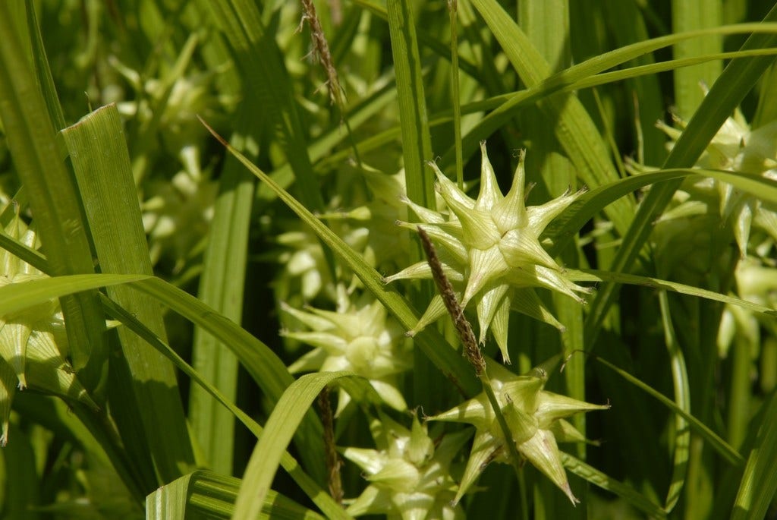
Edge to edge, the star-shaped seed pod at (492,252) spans 3.4 centimetres.
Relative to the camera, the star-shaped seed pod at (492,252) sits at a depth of 17.9 centimetres.
